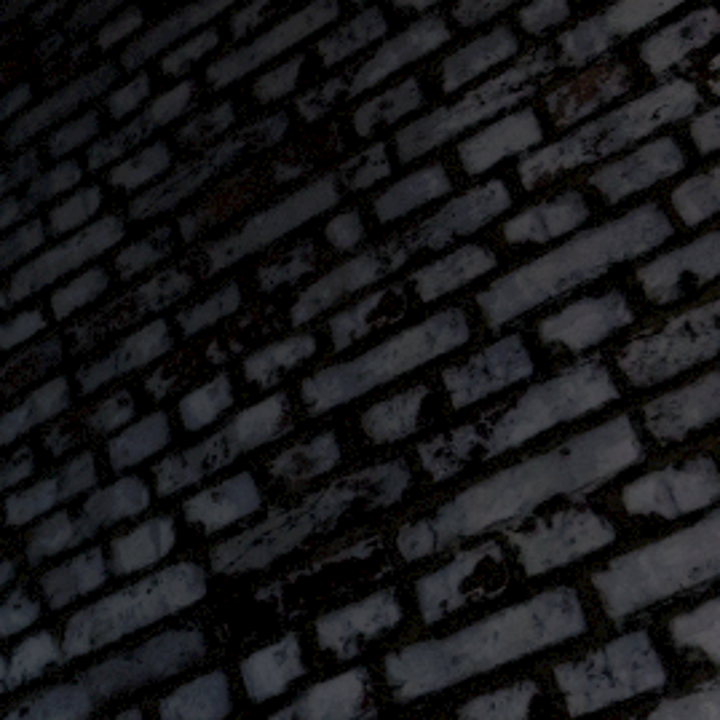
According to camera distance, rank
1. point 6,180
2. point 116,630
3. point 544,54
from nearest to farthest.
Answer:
point 116,630 < point 544,54 < point 6,180

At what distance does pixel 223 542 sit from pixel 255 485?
0.28 meters

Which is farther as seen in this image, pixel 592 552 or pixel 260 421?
pixel 260 421

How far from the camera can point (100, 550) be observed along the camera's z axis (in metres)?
3.95

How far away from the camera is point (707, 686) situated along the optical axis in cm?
256

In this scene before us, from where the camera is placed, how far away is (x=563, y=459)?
313 cm

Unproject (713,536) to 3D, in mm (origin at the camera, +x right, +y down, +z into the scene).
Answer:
(1210, 602, 2764)

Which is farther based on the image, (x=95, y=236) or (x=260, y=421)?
(x=95, y=236)

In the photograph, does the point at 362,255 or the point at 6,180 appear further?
the point at 6,180

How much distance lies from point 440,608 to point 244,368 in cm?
149

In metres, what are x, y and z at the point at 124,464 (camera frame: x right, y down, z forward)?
(-1.08, 0.51, 4.09)

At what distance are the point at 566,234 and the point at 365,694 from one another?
6.53ft

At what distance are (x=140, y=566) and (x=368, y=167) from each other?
6.80ft

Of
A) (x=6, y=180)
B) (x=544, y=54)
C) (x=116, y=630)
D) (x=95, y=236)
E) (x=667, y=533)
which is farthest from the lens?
(x=6, y=180)

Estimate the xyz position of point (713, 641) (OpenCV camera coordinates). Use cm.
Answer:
(117, 93, 262)

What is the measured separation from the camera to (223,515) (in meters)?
3.72

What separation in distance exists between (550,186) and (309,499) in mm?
1637

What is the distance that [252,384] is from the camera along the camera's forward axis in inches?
155

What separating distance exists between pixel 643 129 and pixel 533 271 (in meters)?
0.72

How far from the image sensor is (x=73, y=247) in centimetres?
485

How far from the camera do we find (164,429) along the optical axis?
4.07 m

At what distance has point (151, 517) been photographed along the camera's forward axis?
12.8 ft

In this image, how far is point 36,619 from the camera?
3.95 m
